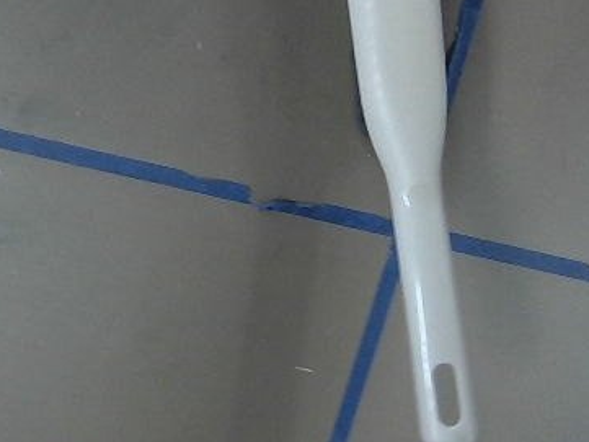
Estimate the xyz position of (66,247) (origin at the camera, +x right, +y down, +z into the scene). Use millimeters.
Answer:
(-120, 14, 395)

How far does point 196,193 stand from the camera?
39.3cm

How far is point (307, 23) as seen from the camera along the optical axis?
0.38 meters

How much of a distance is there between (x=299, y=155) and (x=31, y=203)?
0.14 meters

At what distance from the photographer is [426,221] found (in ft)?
1.08

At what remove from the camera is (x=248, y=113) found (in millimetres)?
384

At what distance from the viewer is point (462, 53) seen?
1.258 ft

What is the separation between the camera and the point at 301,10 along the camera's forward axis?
1.224ft

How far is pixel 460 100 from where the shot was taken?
0.39m

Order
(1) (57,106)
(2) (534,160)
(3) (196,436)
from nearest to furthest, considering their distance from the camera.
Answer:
(1) (57,106) < (2) (534,160) < (3) (196,436)

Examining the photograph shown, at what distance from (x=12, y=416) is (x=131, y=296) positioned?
9.8cm

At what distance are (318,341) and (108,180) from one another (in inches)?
5.66

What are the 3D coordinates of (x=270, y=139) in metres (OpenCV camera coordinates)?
(-0.013, -0.042, 0.388)

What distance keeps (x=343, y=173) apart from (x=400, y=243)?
0.236 feet

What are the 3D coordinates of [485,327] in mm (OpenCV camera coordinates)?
(105, 58, 425)

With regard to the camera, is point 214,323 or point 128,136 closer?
point 128,136

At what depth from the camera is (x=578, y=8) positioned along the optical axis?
0.38 metres

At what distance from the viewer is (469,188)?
40.3 centimetres

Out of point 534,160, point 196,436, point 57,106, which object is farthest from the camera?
point 196,436

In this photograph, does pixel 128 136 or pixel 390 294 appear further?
pixel 390 294

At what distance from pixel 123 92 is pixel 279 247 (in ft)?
0.38

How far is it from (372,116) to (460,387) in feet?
0.41

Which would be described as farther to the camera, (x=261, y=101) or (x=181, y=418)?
(x=181, y=418)
